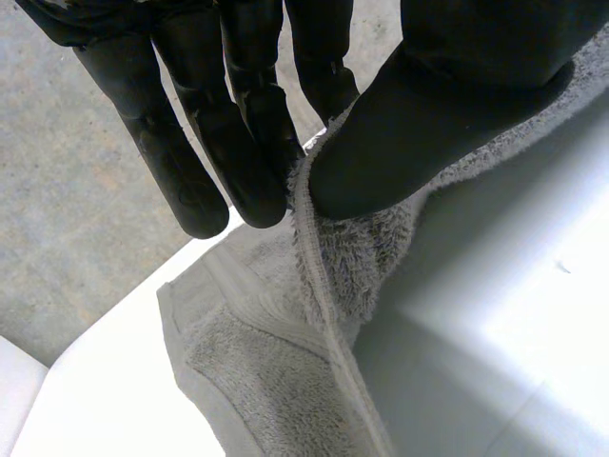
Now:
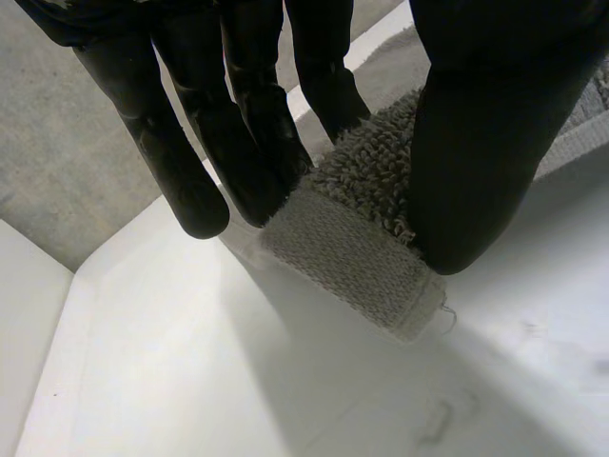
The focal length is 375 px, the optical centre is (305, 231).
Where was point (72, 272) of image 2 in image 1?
[47, 367]
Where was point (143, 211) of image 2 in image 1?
[126, 297]
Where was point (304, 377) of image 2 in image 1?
out of view
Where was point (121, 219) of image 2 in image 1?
[102, 306]
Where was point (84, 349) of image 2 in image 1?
out of view
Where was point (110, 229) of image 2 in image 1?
[91, 318]
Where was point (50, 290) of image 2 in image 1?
[16, 395]
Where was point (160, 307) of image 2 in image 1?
[116, 436]
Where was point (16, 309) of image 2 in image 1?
out of view
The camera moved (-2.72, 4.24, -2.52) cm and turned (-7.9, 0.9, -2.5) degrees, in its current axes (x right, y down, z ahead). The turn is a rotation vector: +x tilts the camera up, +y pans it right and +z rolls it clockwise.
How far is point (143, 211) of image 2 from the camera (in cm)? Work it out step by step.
Same point in image 1: (126, 297)
Lens distortion: small
Corrected for the turn = (126, 297) rotated by (7.9, -0.9, 2.5) degrees = (120, 237)
Parallax in y = 237 - 211 = 26 px
Pixels from centre = 237 - 231 = 6 px
Depth = (focal length * move down - pixels from centre * move ahead) / parallax = (375 * 4.24 - 6 * (-2.52)) / 26 = (1590 - (-15.12)) / 26 = 1605.12 / 26 = 61.7 cm
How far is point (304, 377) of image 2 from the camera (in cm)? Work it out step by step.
Same point in image 1: out of view, so can't triangulate
Depth ~ 17.3 cm
